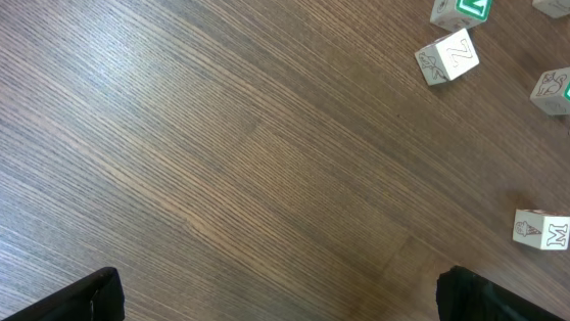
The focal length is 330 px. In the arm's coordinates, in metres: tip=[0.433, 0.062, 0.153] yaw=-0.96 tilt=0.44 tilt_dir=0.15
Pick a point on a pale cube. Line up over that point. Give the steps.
Pale cube: at (542, 227)
Where the gripper would land: (240, 197)
Gap right in the picture: about 0.258 m
Gap up in the picture: about -0.028 m
Picture right, in the arm's axes = (cos(yaw), sin(yaw)) = (cos(-0.96), sin(-0.96)) = (0.574, -0.819)
Picture up, in the arm's axes = (-sin(yaw), cos(yaw)) = (0.819, 0.574)
Move = gap right * picture right + gap up * picture up = 0.258 * (0.574, -0.819) + (-0.028) * (0.819, 0.574) = (0.125, -0.227) m
Target = tip + move = (0.433, 0.062) + (0.125, -0.227) = (0.558, -0.165) m
Distance to move = sqrt(0.125^2 + (-0.227)^2) = 0.259 m
Lined up to begin with (within 0.02 m)? 0.259 >= 0.02, so no
